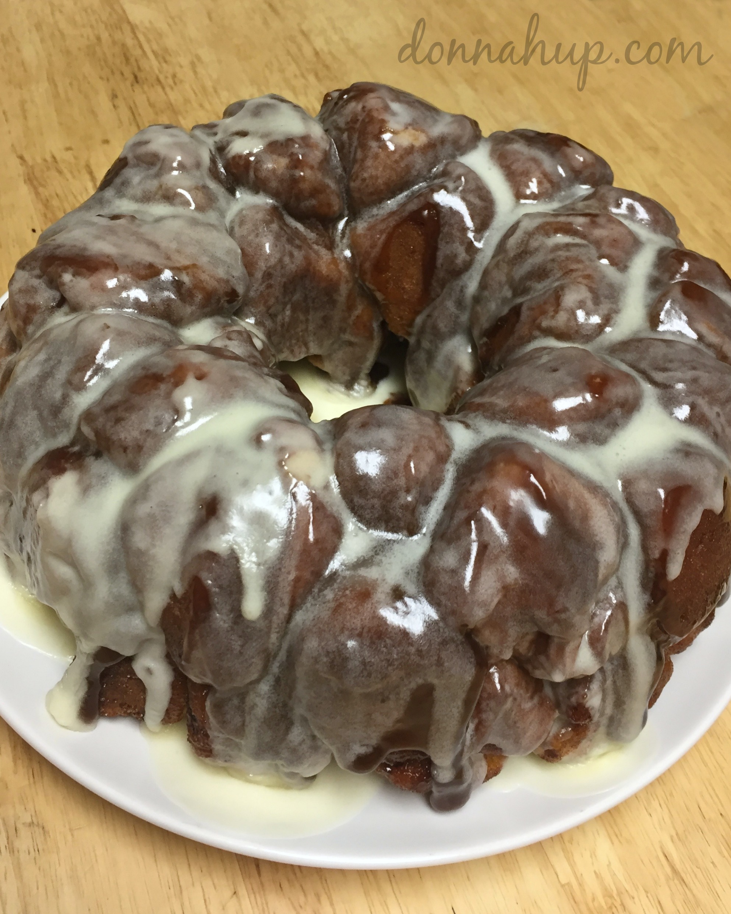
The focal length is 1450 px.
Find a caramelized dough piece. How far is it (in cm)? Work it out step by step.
Location: (128, 270)
Edges: (11, 280), (239, 261)
Apparent size = √((239 − 11)² + (280 − 261)²) = 229 px
Physical size ≈ 8.0 cm
Distance = focal length × physical size / apparent size = 1450 × 8.0 / 229 = 50.7 cm
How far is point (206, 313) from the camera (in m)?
0.520
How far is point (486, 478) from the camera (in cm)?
44.7
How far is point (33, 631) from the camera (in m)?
0.503
